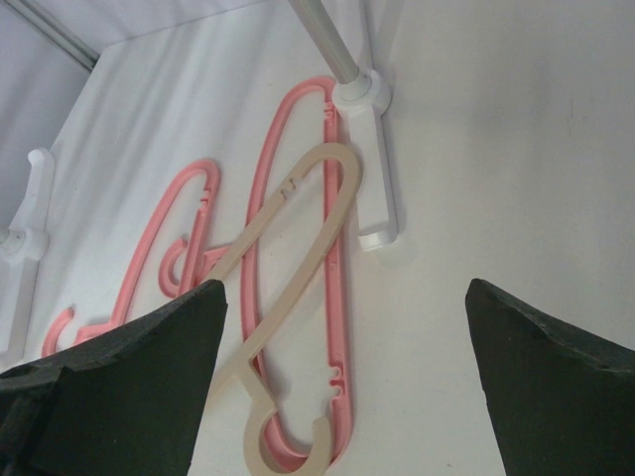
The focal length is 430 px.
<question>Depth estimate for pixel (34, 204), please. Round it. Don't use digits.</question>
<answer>Sixty-seven centimetres.</answer>
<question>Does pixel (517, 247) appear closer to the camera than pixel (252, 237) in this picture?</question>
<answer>Yes.</answer>
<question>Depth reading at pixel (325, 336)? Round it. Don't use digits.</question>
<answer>Thirty-six centimetres.</answer>
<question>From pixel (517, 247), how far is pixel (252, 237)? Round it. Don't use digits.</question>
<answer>Twenty-five centimetres.</answer>
